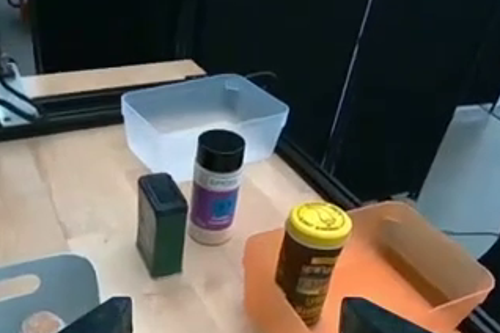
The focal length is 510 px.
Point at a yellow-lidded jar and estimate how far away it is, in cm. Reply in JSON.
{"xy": [318, 223], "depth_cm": 38.9}
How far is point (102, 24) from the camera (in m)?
1.459
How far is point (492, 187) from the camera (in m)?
2.246
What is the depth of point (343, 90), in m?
1.635
